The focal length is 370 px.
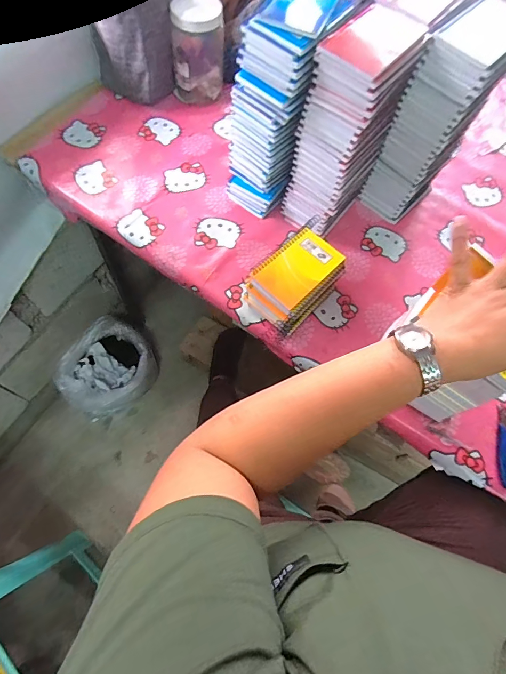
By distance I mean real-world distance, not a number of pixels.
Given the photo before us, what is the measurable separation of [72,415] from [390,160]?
113.2 cm

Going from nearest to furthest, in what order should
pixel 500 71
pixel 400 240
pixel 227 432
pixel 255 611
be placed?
pixel 255 611 < pixel 227 432 < pixel 500 71 < pixel 400 240

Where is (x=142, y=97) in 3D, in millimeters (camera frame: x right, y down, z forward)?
(-230, -496, 780)

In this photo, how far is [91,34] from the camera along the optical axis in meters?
0.743

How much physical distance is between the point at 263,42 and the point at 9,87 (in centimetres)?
52.5

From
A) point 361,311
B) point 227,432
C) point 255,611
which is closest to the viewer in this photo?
point 255,611

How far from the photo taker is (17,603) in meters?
0.792

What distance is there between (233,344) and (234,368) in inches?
3.03

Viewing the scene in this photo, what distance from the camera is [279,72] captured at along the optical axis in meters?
0.489

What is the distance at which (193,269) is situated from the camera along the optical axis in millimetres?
650

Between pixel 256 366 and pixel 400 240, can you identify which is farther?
pixel 256 366

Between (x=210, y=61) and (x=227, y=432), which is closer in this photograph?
(x=227, y=432)

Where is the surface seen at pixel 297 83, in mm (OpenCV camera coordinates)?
(57, -326, 492)

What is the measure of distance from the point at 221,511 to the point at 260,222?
1.890 ft

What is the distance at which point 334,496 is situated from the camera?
1.010 m

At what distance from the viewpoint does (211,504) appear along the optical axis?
0.226m

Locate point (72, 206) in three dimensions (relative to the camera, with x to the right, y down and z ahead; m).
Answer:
(-0.342, -0.246, 0.698)

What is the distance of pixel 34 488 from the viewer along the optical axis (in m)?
1.115

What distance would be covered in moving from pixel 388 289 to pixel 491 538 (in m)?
0.407

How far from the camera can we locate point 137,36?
689 mm

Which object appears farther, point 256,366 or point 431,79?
point 256,366

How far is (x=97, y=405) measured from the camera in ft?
3.548

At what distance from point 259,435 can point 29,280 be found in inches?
32.69
